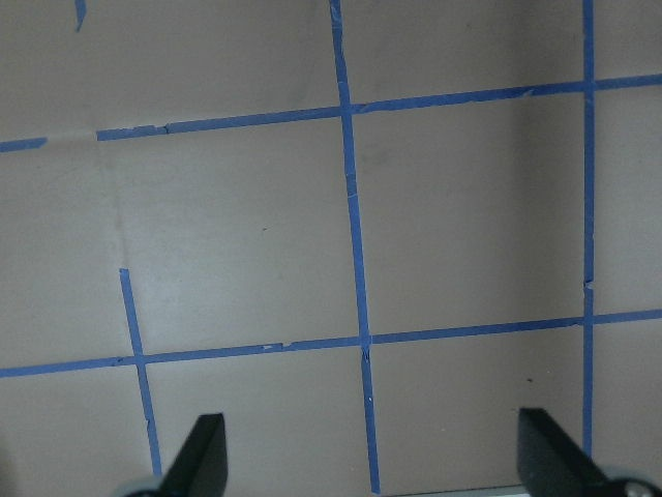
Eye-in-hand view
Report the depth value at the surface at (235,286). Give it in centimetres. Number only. 50.7
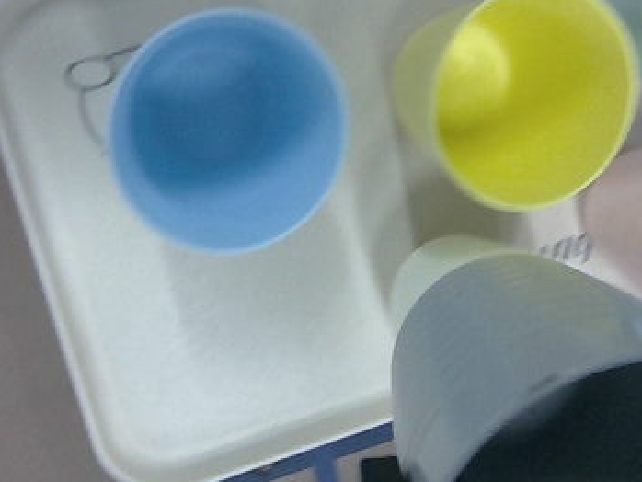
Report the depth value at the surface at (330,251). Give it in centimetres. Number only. 36.8
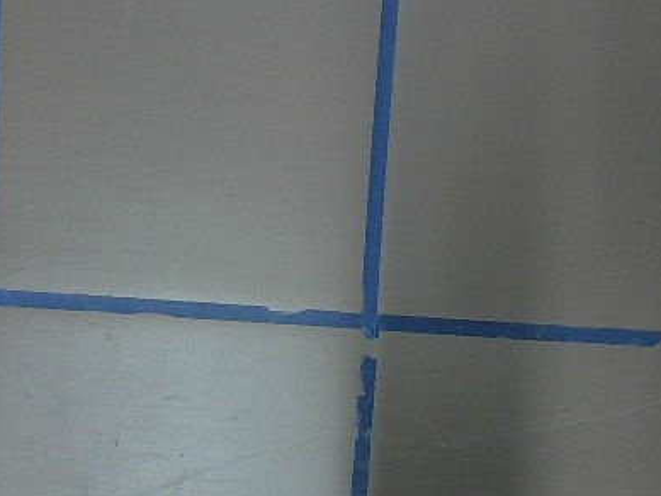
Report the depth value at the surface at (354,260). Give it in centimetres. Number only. 48.2
